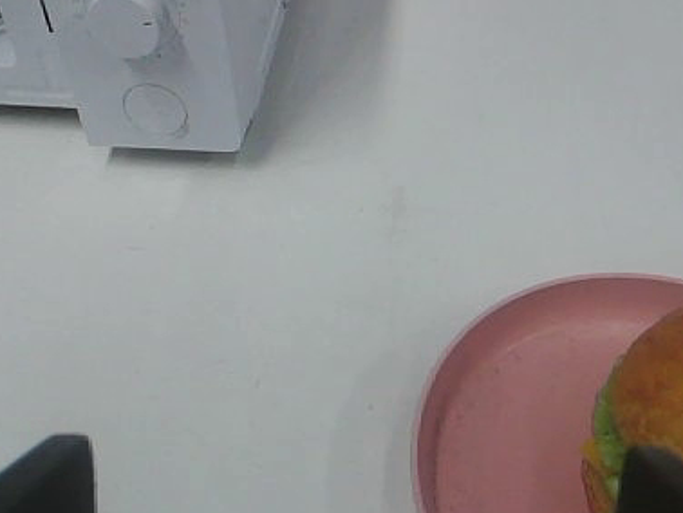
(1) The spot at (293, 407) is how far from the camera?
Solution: around 41.3 centimetres
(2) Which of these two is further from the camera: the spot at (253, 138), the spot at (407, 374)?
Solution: the spot at (253, 138)
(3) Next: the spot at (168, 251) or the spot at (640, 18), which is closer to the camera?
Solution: the spot at (168, 251)
